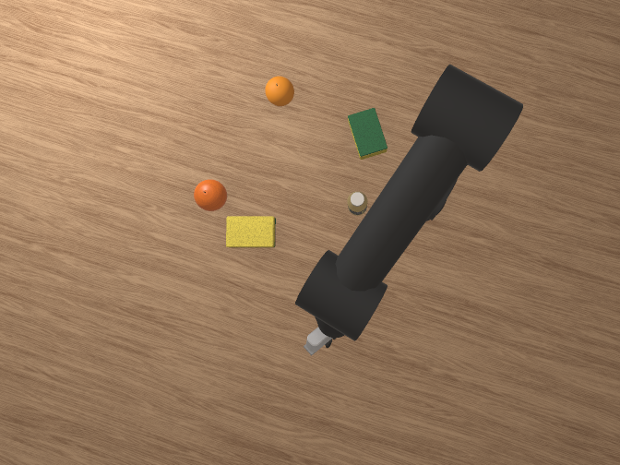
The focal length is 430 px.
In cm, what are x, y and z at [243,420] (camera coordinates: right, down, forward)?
(-15.5, 44.0, 102.0)

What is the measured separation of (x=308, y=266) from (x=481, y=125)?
0.582 meters

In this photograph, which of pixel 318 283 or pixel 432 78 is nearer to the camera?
pixel 318 283

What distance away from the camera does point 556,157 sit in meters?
0.993

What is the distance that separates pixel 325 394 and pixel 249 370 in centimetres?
18.8

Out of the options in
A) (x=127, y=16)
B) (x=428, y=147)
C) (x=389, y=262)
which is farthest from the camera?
(x=127, y=16)

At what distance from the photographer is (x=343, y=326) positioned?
2.237 feet

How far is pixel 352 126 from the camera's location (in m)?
1.025

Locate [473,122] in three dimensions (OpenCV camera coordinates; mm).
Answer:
(218, -147, 554)

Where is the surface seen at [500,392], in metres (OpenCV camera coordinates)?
(0.440, 0.371, 0.956)

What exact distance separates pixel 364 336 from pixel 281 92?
0.610 metres

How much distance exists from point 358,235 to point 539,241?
0.565 meters

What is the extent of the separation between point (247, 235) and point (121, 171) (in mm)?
370

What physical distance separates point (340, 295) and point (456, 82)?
35.3 centimetres

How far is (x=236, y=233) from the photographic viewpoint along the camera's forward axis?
1.042 m

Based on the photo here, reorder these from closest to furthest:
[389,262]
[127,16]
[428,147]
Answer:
[428,147], [389,262], [127,16]

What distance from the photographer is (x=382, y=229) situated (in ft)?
2.087

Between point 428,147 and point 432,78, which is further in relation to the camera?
point 432,78

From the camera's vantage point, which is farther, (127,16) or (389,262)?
(127,16)

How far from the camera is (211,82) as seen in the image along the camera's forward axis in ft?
3.659

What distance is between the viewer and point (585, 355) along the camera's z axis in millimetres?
941

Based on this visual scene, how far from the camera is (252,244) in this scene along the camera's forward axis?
3.397 ft

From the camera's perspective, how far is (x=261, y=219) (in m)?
1.039
